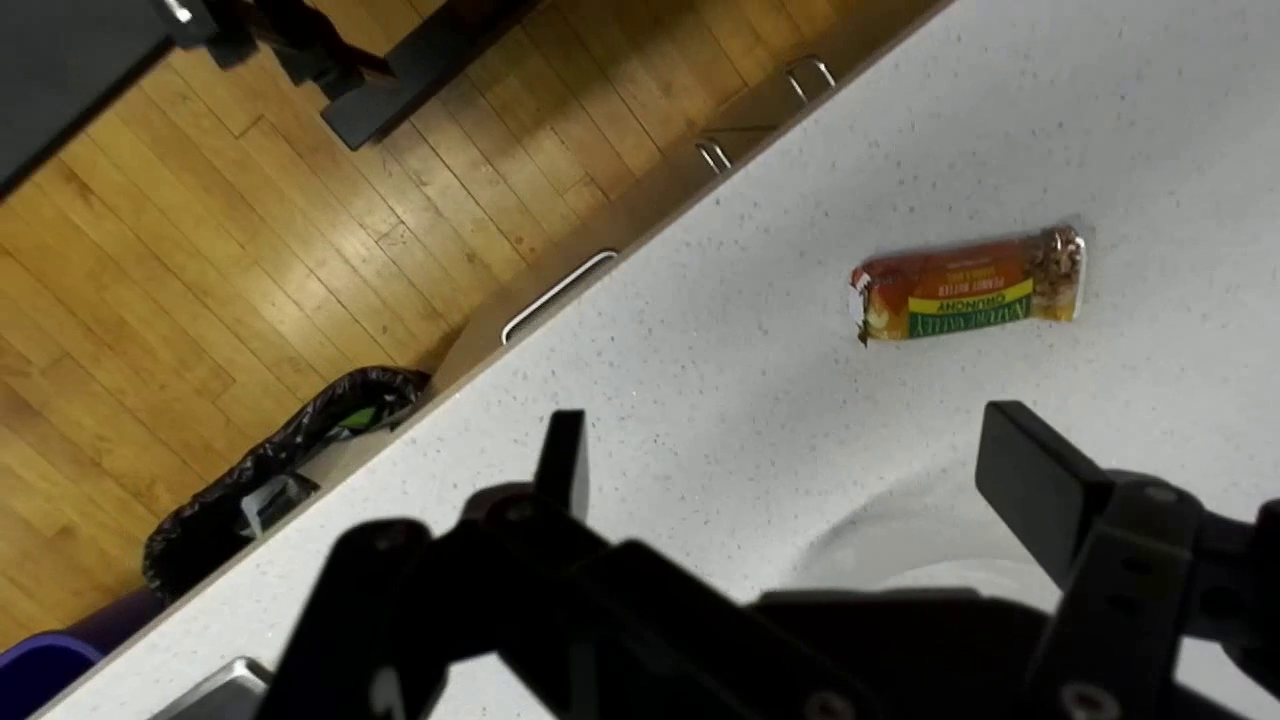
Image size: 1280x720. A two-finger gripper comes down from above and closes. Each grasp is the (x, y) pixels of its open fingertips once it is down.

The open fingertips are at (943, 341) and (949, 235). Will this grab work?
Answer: Yes

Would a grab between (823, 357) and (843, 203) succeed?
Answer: No

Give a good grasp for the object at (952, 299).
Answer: [[960, 344], [962, 229]]

